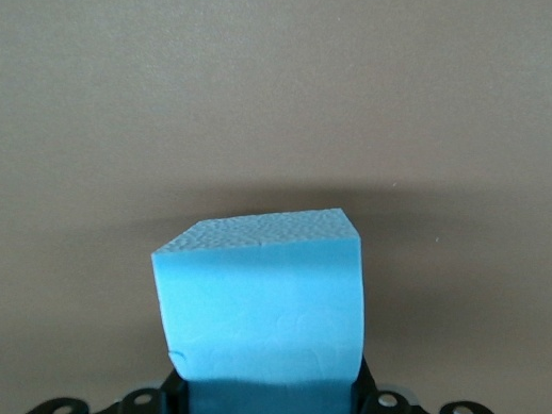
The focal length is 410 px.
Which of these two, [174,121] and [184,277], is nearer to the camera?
[184,277]

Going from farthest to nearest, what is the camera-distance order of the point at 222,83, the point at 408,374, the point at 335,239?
the point at 408,374
the point at 222,83
the point at 335,239

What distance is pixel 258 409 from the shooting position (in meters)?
0.13

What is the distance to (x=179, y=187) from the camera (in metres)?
0.19

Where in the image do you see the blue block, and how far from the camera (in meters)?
(260, 319), 0.124 meters

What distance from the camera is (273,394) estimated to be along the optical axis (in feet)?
0.42

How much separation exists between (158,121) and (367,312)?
0.14 m

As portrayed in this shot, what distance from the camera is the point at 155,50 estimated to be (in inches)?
7.04

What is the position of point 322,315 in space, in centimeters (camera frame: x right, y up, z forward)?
(1.4, -3.3, 12.3)

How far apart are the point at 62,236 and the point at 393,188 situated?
154 mm

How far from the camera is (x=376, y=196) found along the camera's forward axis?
0.19m

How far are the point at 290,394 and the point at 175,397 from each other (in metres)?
0.04

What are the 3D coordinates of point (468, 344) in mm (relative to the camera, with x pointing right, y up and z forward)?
(102, -73, 211)

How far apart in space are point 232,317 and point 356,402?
0.147ft

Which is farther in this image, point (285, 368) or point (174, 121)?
point (174, 121)

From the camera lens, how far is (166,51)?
0.18 meters

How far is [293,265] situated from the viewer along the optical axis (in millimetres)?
121

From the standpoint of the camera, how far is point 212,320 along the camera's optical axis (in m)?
0.12
